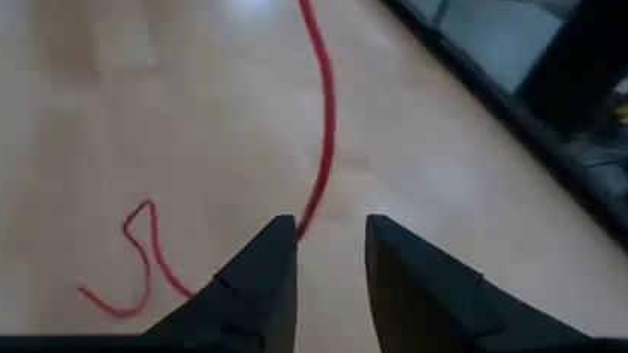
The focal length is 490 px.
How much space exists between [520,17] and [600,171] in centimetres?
180.8

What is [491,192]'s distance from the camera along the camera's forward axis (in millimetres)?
384

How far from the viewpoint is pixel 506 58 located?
2935 millimetres

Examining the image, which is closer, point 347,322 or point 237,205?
point 347,322

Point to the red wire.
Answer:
[328, 106]

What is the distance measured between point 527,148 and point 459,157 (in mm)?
86

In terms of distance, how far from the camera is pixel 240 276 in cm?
7.4

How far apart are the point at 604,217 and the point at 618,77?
62.7cm

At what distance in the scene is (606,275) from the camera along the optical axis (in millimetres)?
355

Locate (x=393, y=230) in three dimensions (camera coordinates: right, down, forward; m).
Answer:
(0.015, 0.010, 0.097)

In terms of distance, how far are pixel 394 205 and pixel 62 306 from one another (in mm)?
210

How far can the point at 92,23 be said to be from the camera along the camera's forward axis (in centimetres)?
38.0

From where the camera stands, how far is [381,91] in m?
0.445

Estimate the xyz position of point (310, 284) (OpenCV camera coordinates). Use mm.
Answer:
(-3, 58, 268)

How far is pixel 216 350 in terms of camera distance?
3.5 cm

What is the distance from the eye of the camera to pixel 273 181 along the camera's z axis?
1.033 feet

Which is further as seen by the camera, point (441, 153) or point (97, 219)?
point (441, 153)

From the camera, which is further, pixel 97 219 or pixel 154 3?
pixel 154 3
